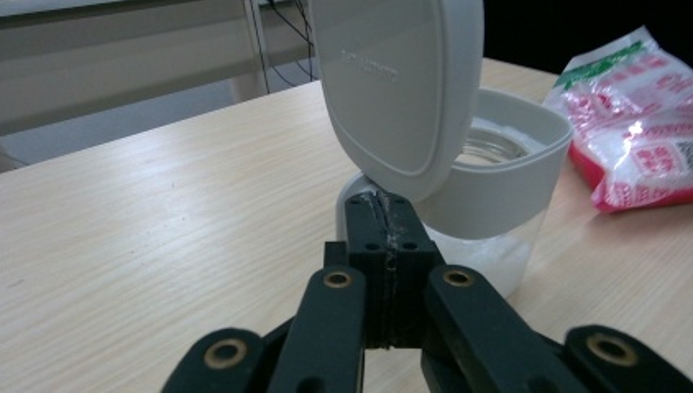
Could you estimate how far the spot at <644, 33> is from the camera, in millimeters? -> around 349 millimeters
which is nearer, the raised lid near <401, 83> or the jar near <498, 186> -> the raised lid
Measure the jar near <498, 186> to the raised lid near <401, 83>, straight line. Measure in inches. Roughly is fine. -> around 2 inches
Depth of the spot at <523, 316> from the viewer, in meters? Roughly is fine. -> around 0.20 meters
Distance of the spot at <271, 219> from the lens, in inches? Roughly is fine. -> around 11 inches
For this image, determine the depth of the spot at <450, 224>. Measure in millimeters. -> around 151 millimeters
